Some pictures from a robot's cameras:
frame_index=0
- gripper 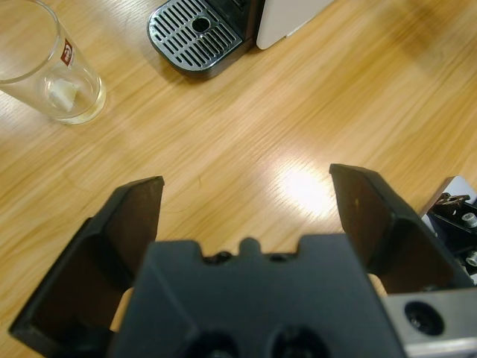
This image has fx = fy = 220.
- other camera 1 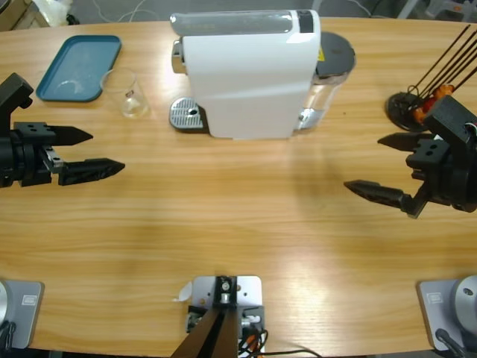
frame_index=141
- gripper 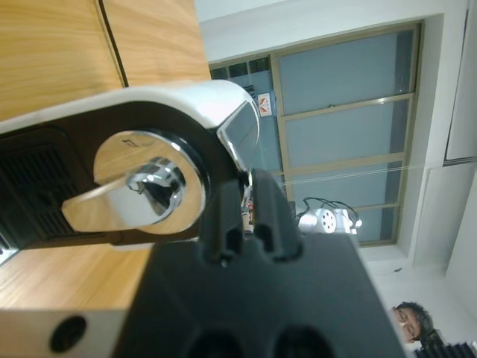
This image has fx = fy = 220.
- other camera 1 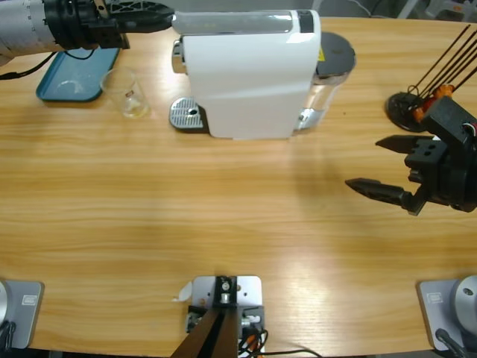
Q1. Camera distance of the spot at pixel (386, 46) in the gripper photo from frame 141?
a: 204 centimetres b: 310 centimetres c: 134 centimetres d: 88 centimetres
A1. a

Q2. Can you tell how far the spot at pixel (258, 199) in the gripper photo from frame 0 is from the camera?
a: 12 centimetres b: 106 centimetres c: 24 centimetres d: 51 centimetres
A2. c

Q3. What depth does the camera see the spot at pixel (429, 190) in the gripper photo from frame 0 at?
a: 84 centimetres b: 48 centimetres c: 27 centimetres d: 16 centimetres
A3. c

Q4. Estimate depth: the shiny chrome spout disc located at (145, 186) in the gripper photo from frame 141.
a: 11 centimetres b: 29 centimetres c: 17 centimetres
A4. a

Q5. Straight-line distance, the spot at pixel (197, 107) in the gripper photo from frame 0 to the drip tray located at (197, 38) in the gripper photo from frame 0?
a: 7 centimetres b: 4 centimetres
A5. a

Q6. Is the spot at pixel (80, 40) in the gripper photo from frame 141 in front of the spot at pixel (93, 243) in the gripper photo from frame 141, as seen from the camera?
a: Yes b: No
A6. b

